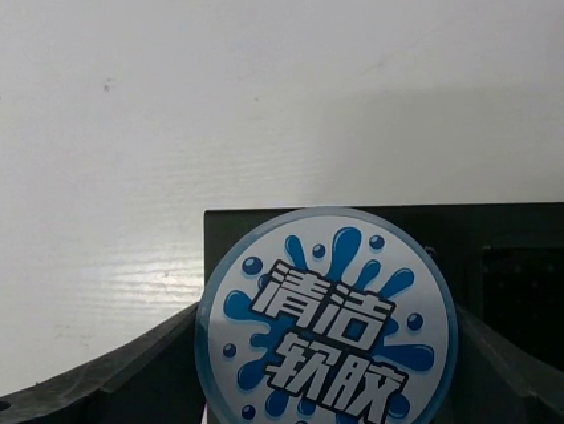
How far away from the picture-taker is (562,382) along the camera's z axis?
82mm

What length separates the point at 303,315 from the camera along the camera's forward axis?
4.79 inches

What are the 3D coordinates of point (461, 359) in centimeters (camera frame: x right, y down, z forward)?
(4.2, 3.5, 11.7)

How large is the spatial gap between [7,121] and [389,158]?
265 mm

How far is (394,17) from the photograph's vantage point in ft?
1.048

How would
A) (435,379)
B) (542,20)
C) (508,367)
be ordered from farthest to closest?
1. (542,20)
2. (435,379)
3. (508,367)

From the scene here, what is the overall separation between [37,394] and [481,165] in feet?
0.882

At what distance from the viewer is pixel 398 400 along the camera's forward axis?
11.4 centimetres

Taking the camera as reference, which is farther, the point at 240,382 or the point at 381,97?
the point at 381,97

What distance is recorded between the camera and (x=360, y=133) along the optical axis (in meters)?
0.319

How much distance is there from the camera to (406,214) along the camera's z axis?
0.181m

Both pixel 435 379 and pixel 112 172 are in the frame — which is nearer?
pixel 435 379

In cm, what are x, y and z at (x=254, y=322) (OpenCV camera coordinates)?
(-0.6, 2.6, 12.3)

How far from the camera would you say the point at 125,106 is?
0.364 m

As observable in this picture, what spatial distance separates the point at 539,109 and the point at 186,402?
0.264 m

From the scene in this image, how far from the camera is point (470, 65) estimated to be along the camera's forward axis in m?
0.304

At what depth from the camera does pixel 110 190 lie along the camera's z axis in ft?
1.188

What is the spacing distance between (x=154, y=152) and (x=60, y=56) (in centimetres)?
9.7

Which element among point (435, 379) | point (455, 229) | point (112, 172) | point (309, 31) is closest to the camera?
point (435, 379)

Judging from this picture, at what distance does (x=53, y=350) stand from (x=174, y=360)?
0.288 m

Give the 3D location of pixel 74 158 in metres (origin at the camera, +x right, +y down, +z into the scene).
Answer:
(-0.137, -0.035, 0.371)

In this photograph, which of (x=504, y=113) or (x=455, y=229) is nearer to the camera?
(x=455, y=229)

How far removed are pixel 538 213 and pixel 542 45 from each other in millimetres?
172
